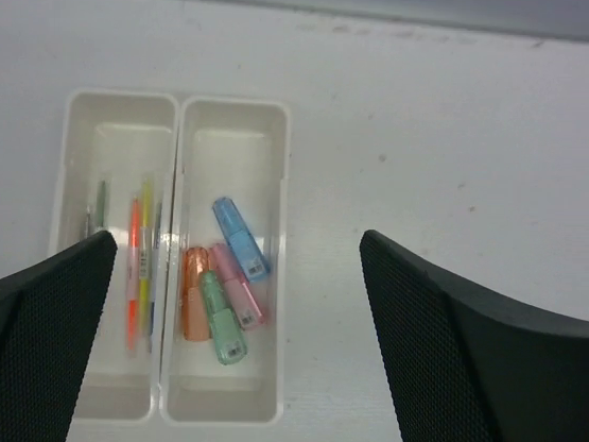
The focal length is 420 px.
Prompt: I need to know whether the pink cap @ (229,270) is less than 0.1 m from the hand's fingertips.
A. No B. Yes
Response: A

